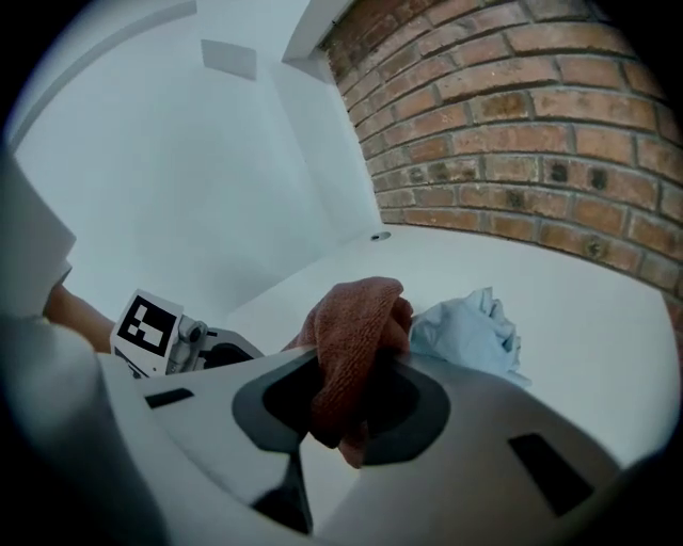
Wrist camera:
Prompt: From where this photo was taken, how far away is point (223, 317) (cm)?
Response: 48.5 centimetres

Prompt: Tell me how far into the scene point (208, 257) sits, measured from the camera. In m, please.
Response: 0.431 metres

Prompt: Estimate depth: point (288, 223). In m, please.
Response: 0.479 metres

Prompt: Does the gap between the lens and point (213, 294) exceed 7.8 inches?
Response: yep

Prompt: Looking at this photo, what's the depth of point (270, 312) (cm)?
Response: 35.1 centimetres

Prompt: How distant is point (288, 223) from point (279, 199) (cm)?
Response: 7.7 centimetres

